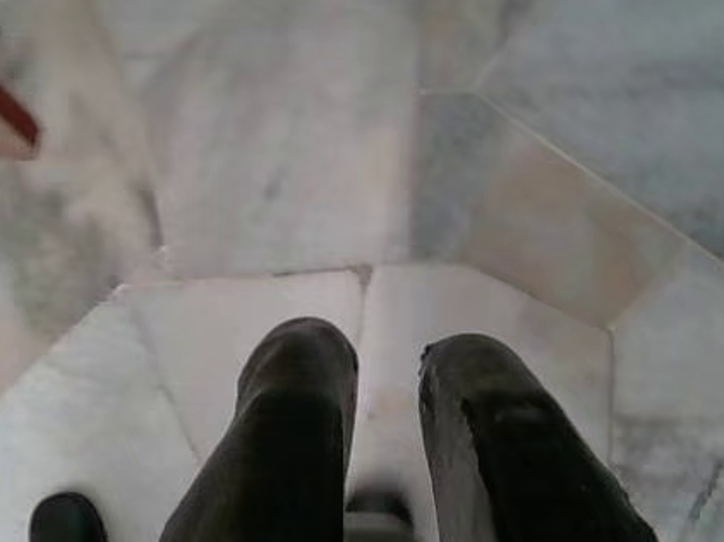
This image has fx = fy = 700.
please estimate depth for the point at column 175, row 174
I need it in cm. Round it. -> 68 cm
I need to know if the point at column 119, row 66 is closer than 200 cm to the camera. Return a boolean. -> true
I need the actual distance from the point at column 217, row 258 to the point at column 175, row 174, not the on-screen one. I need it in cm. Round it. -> 10 cm
